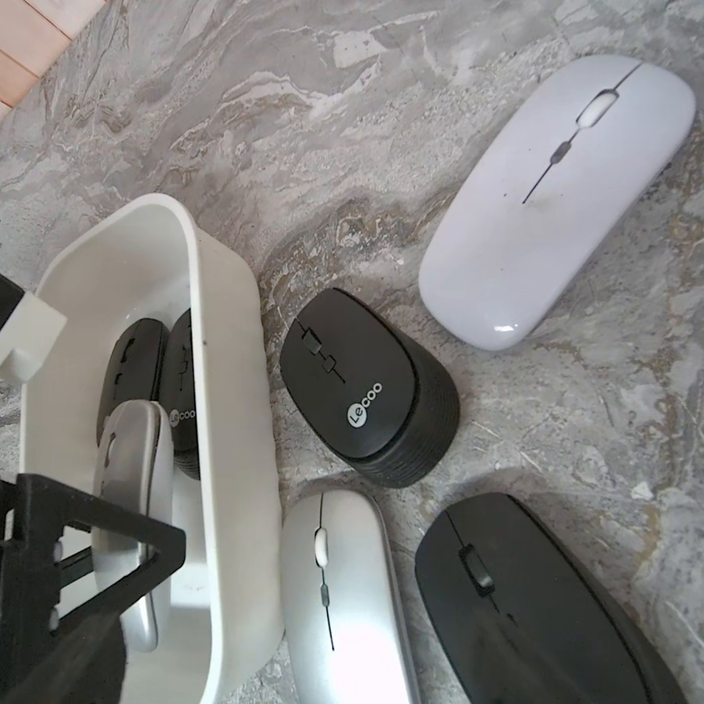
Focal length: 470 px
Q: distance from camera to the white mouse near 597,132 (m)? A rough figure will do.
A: 0.17 m.
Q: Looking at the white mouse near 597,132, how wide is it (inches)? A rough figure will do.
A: 2 in.
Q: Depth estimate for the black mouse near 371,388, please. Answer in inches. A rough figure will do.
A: 8 in.
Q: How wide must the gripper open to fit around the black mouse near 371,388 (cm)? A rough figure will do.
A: 6 cm.
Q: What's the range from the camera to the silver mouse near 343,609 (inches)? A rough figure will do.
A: 8 in.
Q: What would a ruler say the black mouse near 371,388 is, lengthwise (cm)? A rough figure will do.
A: 10 cm.
